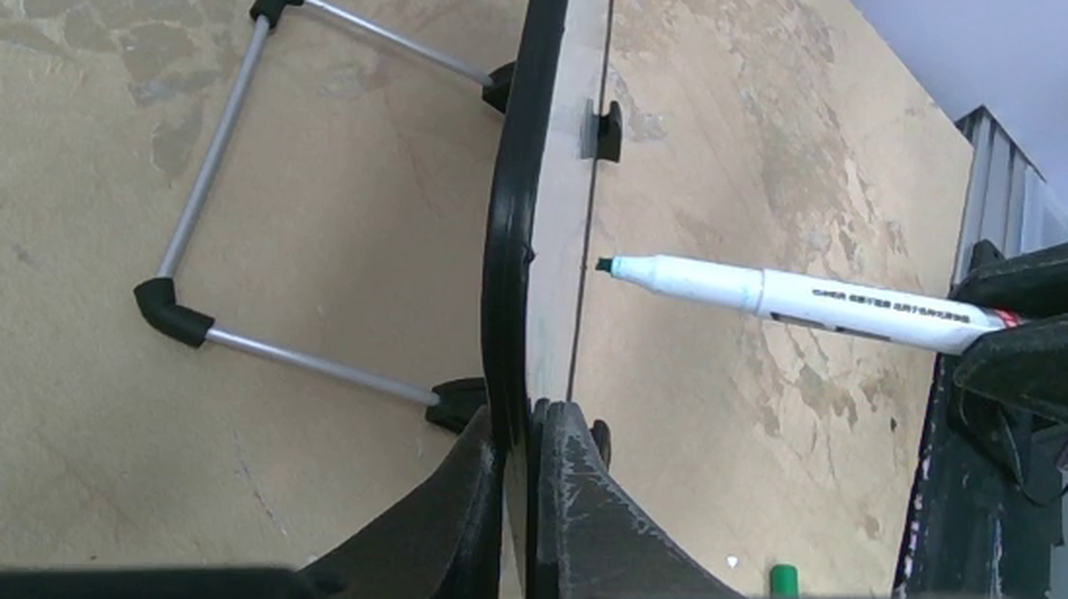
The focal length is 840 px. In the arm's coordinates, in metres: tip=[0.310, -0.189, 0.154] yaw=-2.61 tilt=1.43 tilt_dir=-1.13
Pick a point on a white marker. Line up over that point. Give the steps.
White marker: pixel (884, 314)
Spot straight below the gripper: (283, 581)
Offset right in the image ≈ 0.055 m
Offset up in the image ≈ 0.022 m
Image right, in the arm's axes = (cos(yaw), sin(yaw)) = (cos(-2.61), sin(-2.61)) = (-0.862, -0.507)
Image up, in the arm's axes = (-sin(yaw), cos(yaw)) = (0.507, -0.862)
Move = offset right × image right + offset up × image up = 0.055 × (-0.862, -0.507) + 0.022 × (0.507, -0.862) = (-0.036, -0.047) m
New position = tip + move = (0.310, -0.189) + (-0.036, -0.047) = (0.274, -0.236) m
Length of the move = √((-0.036)² + (-0.047)²) = 0.059 m
Already lined up (within 0.02 m)? 0.059 ≥ 0.02, so no
